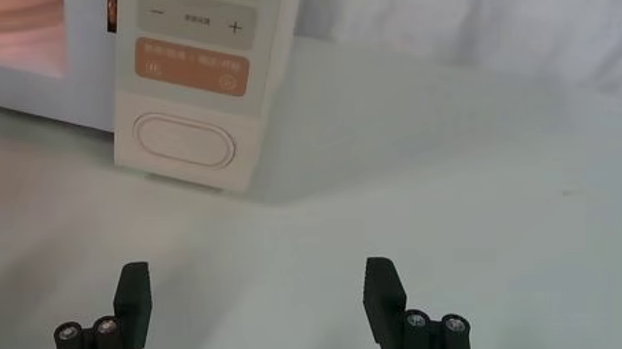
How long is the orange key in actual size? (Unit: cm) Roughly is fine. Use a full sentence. End to end, the orange key spans about 6 centimetres.
